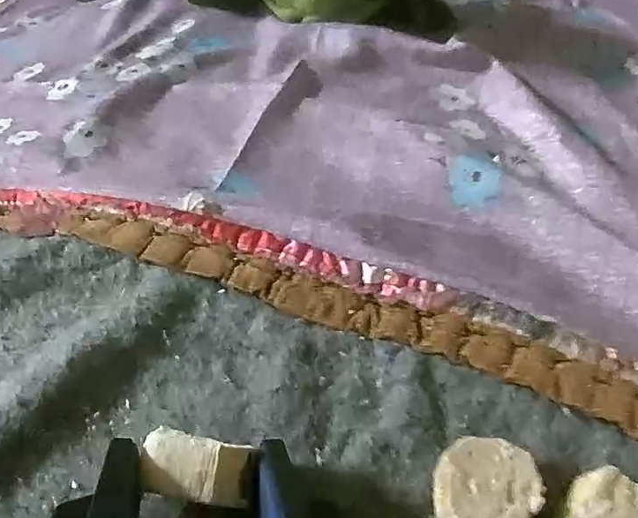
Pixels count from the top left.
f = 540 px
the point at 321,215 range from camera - 184 mm
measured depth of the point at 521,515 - 100 mm
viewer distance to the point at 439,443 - 126 mm
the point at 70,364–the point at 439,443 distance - 102 mm
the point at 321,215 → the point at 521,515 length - 115 mm
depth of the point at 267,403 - 134 mm
